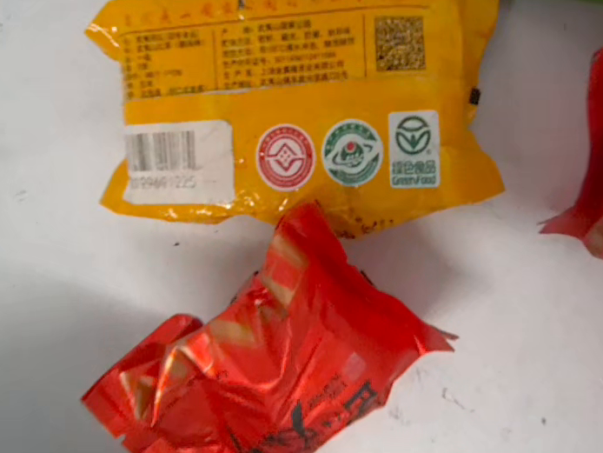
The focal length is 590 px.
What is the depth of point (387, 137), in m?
0.142
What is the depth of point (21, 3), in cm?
19.3
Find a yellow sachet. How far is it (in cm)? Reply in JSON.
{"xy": [300, 85], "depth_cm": 14.4}
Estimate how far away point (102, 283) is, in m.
0.191
